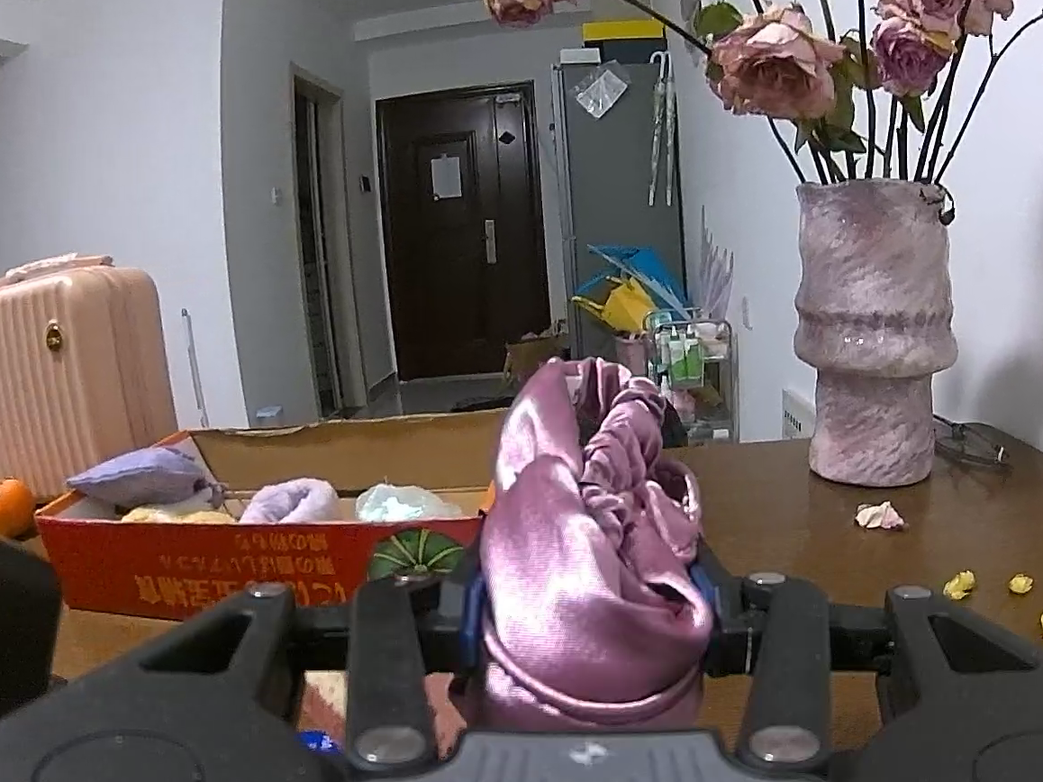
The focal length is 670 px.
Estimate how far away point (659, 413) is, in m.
0.160
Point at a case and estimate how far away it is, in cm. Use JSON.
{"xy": [46, 368], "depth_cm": 49.2}
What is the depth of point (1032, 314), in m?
0.557
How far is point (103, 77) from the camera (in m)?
2.326
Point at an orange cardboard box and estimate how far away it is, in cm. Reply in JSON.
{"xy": [176, 567], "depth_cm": 34.1}
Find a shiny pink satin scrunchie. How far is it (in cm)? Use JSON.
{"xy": [596, 623], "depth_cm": 9.7}
